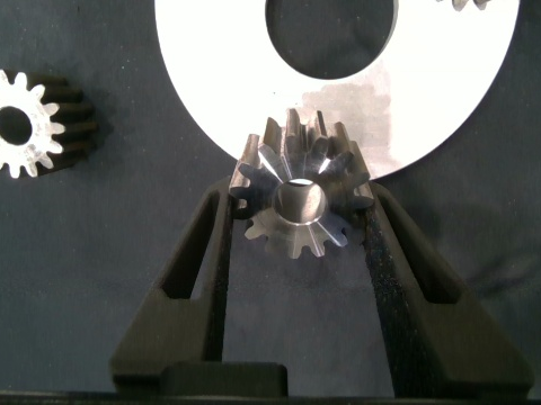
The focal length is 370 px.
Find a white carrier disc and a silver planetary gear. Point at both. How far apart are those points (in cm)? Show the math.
White carrier disc: pixel (220, 68), depth ~ 15.0 cm
Silver planetary gear: pixel (298, 197), depth ~ 11.4 cm
Difference in the image plane ~ 6.1 cm
Depth difference = 15.0 - 11.4 = 3.6 cm
Distance = sqrt(difference in the image plane**2 + depth difference**2) = sqrt(6.1**2 + 3.6**2) = 7.1 cm
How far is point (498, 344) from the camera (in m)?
0.067
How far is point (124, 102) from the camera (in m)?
0.162
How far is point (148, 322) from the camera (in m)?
0.072
